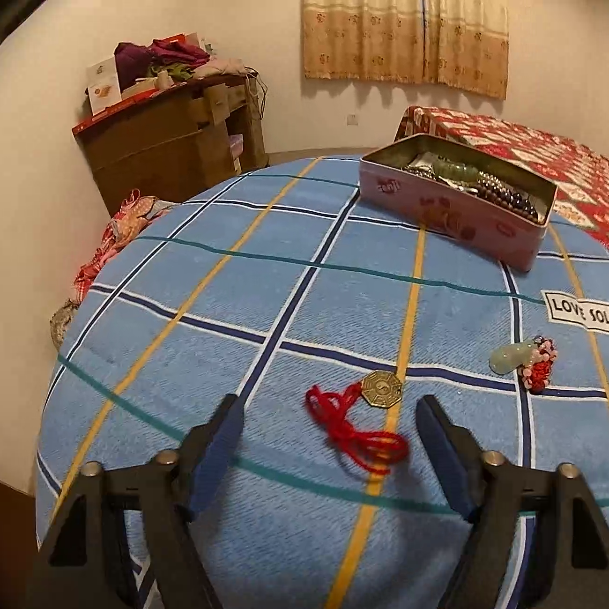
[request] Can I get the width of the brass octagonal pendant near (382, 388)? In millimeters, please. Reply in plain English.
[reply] The span of the brass octagonal pendant near (382, 388) from edge to edge is 22 mm.
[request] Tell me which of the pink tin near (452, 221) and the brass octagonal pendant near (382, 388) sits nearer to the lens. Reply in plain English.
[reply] The pink tin near (452, 221) and the brass octagonal pendant near (382, 388) differ in depth, and the closer of them is the brass octagonal pendant.
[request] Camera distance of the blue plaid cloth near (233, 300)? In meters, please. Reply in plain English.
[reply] Relative to the camera, the blue plaid cloth near (233, 300) sits at a depth of 0.199 m.
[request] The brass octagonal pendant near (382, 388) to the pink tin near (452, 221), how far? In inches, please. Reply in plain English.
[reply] The pink tin near (452, 221) lies at a distance from the brass octagonal pendant near (382, 388) of about 7.0 in.
